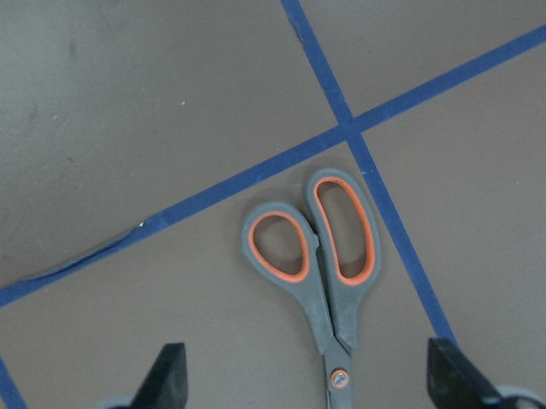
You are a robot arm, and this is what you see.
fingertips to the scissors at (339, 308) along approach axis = 6.3 cm
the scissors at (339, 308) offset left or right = right: 2.4 cm
